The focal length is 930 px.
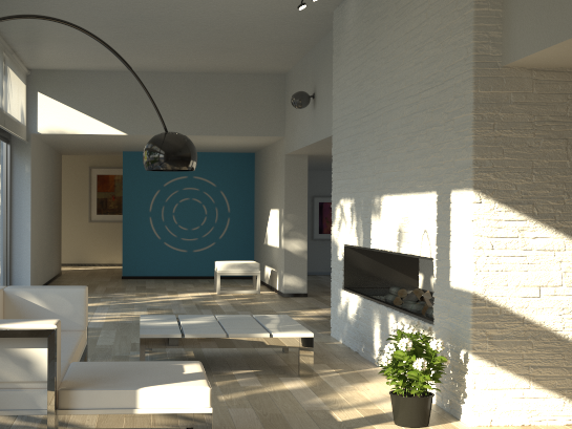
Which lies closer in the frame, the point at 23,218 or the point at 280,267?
the point at 23,218

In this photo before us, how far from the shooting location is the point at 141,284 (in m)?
14.7

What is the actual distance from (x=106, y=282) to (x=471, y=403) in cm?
1065

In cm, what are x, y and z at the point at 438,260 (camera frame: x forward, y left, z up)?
(567, -91, -28)

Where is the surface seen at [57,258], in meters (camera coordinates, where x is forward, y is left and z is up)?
(16.08, 4.01, -0.77)

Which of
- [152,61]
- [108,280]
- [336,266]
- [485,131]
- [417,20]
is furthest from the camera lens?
[108,280]

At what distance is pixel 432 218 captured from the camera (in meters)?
5.80

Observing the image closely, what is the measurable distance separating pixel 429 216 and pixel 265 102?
23.5ft

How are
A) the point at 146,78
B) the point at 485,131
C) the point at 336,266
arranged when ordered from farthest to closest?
the point at 146,78
the point at 336,266
the point at 485,131

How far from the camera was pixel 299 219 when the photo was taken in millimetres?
12796

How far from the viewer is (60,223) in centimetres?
1667

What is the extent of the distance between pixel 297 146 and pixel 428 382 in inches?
271

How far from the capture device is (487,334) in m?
5.14

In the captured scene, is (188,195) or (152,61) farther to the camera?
(188,195)

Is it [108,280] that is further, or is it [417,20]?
[108,280]

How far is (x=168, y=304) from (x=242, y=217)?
188 inches

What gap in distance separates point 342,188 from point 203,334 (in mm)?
2420

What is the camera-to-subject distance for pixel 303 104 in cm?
1053

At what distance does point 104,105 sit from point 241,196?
426 cm

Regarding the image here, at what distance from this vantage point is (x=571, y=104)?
5.20 meters

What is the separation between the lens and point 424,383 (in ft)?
16.7

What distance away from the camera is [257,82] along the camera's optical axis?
41.7 feet

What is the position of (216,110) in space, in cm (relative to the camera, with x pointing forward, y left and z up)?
(1262, 94, 141)
